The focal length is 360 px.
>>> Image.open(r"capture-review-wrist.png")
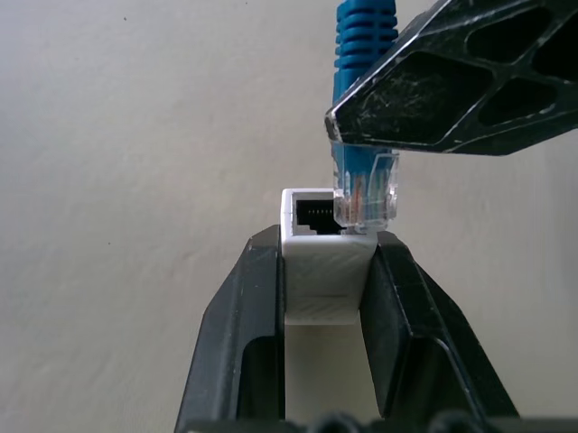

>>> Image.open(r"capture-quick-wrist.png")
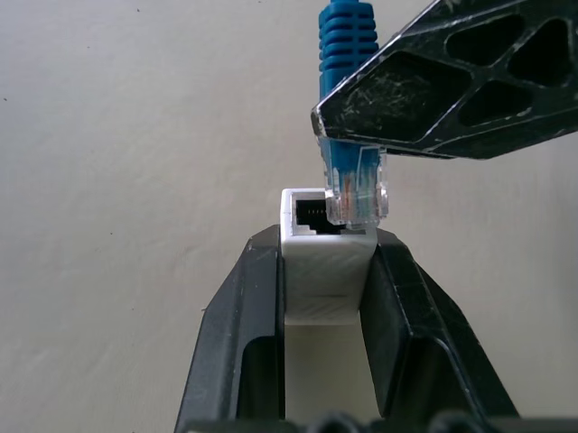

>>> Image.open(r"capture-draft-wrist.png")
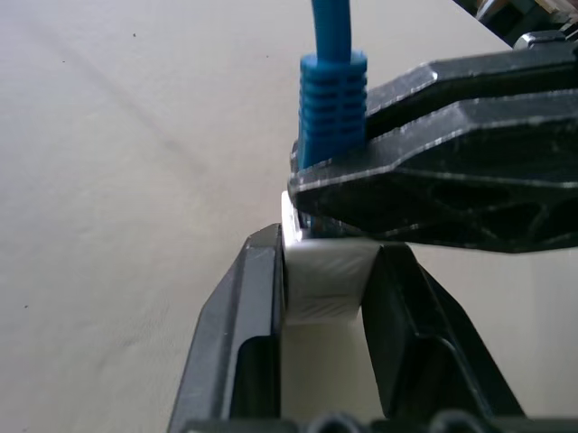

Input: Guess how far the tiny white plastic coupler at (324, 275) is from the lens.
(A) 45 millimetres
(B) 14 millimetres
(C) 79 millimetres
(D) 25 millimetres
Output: C
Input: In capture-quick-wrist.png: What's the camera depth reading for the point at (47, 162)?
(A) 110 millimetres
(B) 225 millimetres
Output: A
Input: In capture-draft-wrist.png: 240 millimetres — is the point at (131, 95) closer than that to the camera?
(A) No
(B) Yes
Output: B
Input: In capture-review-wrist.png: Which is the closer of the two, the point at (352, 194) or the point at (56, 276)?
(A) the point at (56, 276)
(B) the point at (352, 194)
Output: B
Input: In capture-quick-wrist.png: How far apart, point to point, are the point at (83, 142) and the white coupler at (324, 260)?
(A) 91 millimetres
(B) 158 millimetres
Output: A
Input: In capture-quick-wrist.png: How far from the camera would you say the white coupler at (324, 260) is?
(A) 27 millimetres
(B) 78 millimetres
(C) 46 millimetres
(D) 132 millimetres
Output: B
